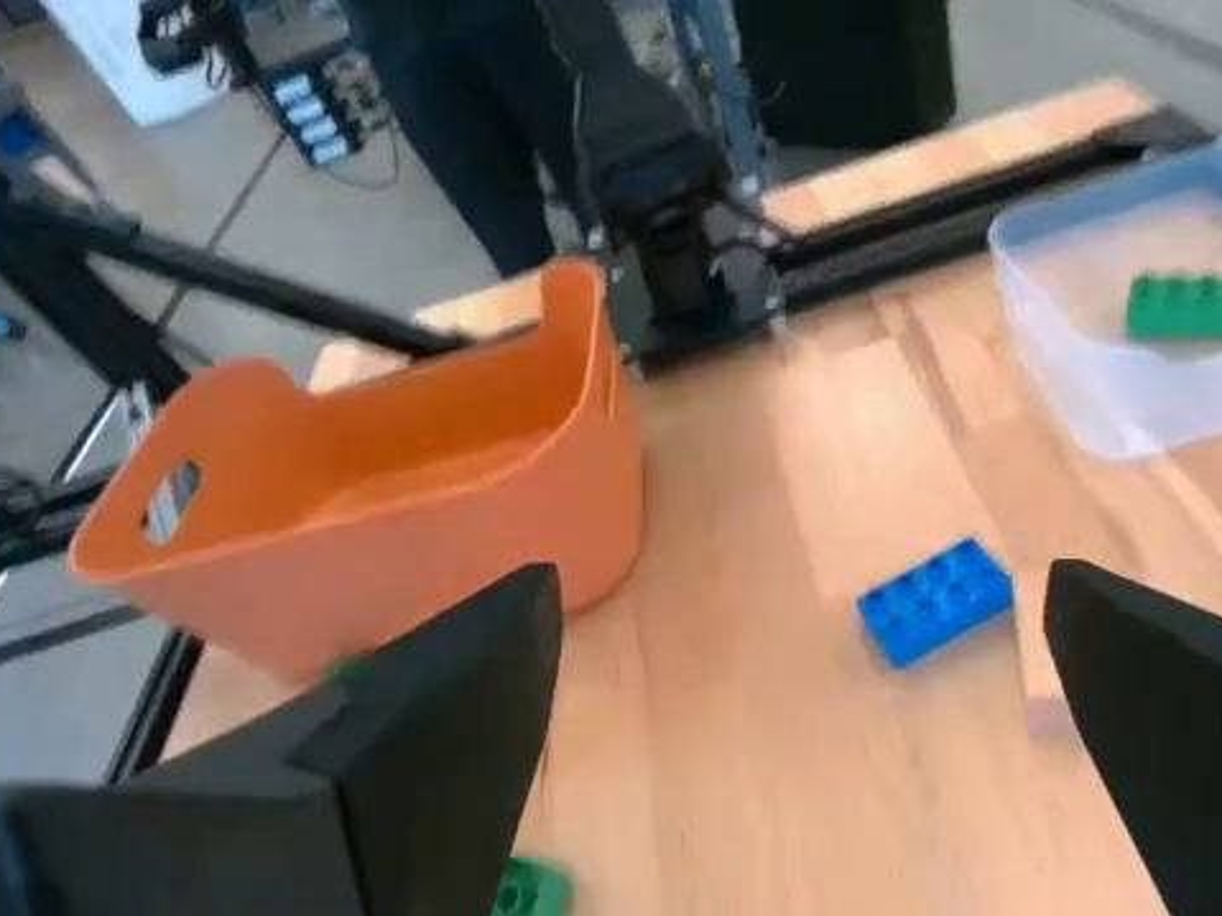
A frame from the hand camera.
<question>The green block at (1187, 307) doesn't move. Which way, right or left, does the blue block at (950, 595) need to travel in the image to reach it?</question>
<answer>right</answer>
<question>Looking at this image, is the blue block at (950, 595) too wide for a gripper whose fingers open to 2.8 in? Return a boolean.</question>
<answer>False</answer>
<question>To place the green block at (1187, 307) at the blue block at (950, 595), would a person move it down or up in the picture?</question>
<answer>down</answer>
